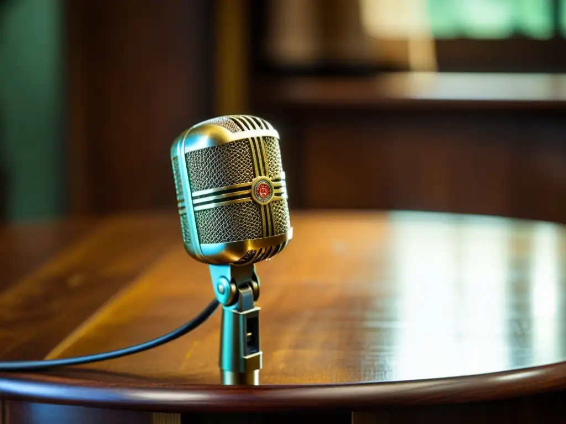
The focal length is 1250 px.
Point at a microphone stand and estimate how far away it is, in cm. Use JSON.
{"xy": [238, 323], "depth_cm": 104.5}
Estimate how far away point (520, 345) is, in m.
1.125
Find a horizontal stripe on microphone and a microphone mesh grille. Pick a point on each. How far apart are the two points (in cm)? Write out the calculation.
Horizontal stripe on microphone: pixel (237, 199), depth ≈ 100.4 cm
Microphone mesh grille: pixel (220, 165), depth ≈ 100.0 cm
Gap across the image ≈ 3.0 cm
Depth gap = 100.4 - 100.0 = 0.4 cm
Distance = √(gap across the image² + depth gap²) = √(3.0² + 0.4²) = 3.0 cm
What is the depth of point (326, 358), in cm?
109.9
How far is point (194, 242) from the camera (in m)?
1.029
